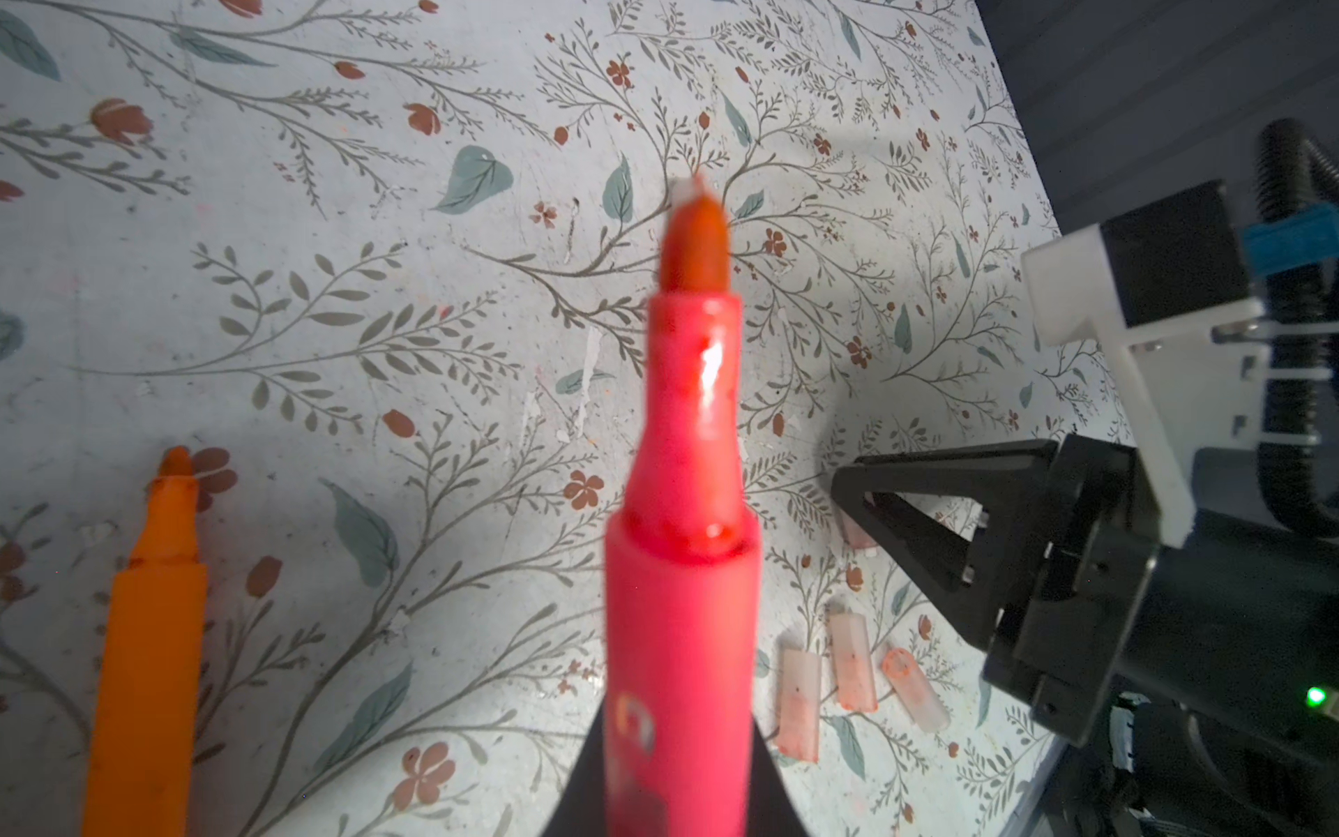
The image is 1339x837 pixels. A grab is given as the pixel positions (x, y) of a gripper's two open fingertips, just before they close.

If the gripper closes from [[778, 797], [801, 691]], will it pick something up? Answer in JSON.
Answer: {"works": false, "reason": "finger_hits_object"}

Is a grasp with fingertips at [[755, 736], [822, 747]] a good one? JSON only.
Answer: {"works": true}

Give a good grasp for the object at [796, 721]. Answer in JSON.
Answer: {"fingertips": [[757, 712], [822, 720]]}

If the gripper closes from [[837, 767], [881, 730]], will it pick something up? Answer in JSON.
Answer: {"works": false, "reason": "misses"}

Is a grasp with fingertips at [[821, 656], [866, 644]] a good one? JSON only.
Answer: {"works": true}

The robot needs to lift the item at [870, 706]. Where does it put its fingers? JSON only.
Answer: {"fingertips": [[840, 571], [854, 754]]}

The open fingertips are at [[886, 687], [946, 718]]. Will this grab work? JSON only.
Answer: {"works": false, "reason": "slips"}

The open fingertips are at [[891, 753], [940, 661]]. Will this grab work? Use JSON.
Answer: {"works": true}

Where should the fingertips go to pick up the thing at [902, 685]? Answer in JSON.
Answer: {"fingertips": [[891, 737], [932, 660]]}

